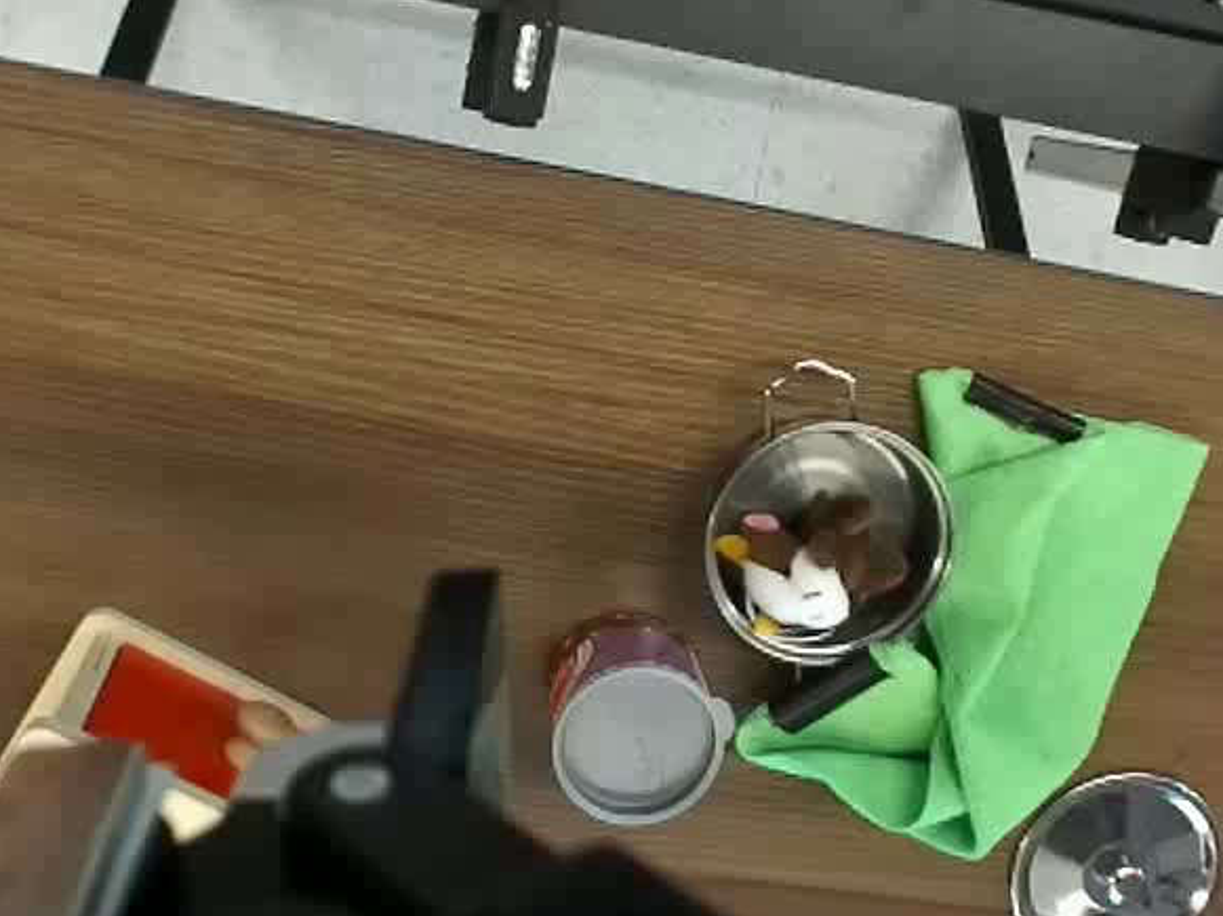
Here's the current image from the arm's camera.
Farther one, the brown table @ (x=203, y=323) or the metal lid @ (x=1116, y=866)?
metal lid

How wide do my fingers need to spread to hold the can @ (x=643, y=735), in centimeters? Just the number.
7.0

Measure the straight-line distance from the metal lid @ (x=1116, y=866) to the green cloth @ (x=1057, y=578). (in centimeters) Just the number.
14.2

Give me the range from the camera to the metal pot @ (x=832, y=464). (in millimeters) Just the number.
615

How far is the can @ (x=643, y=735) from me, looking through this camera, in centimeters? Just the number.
60.1

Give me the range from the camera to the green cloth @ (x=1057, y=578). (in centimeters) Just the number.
64.0

